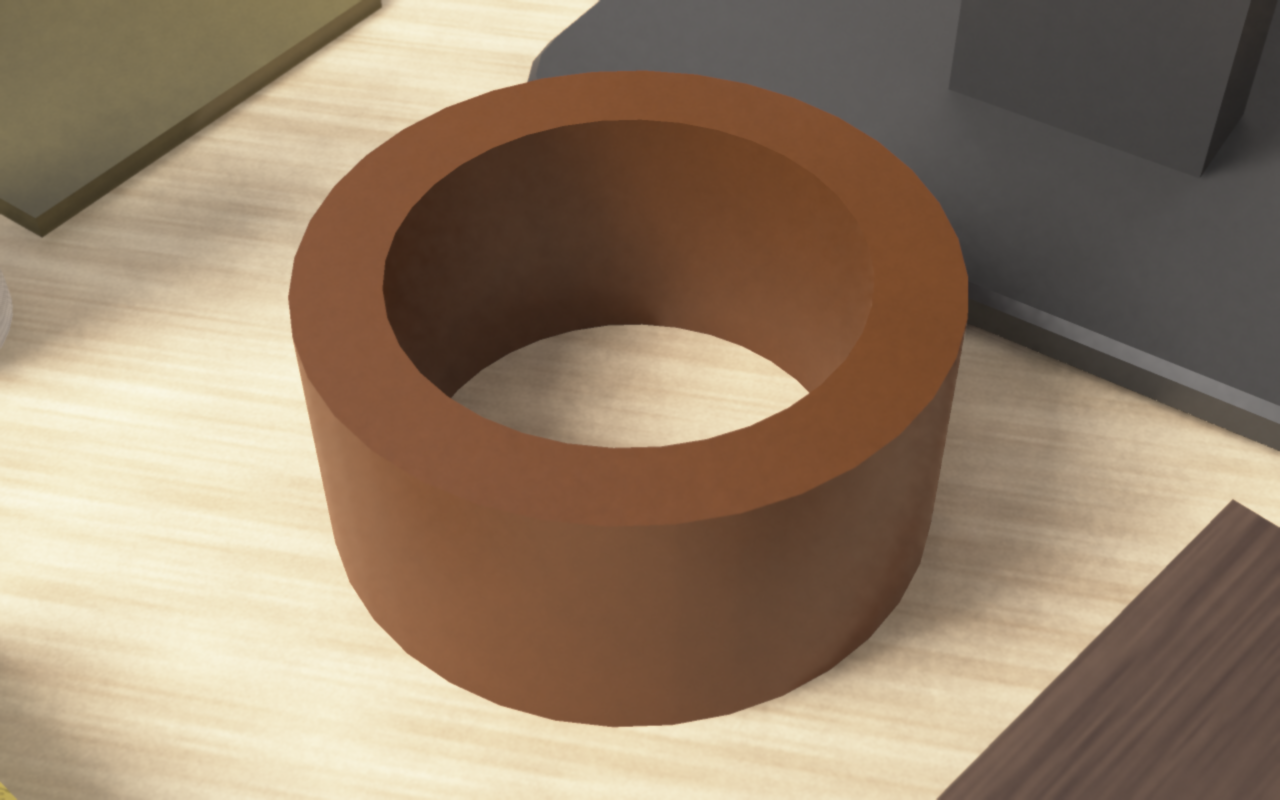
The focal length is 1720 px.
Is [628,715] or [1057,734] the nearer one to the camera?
[1057,734]

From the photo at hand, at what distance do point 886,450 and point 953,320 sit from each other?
0.028 meters

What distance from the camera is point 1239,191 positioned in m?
0.338

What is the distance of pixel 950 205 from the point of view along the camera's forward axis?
0.336 meters

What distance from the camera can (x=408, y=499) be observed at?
0.243 meters

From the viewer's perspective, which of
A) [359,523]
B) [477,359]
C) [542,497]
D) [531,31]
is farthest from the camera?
[531,31]

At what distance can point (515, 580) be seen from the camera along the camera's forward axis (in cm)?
24.4

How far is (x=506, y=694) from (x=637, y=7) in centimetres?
18.0

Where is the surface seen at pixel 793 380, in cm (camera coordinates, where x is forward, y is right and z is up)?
(31.8, 2.8, 0.4)

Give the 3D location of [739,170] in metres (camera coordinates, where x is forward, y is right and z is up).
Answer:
(0.295, 0.017, 0.039)

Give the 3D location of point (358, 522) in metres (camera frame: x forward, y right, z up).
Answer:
(0.261, -0.043, -0.019)

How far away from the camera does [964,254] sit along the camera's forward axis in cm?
32.6

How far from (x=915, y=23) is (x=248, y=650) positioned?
203mm

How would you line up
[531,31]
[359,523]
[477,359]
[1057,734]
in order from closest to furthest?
[1057,734]
[359,523]
[477,359]
[531,31]

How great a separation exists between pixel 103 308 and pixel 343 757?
116 millimetres

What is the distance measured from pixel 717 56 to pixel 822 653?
0.154 metres

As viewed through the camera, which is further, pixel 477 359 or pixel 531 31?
pixel 531 31

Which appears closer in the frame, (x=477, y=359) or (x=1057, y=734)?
(x=1057, y=734)

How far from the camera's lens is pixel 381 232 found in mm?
274

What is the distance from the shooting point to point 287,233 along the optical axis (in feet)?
1.141

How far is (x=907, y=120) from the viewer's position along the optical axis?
1.165ft

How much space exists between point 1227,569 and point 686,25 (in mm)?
209

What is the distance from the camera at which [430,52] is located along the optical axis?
0.391 meters
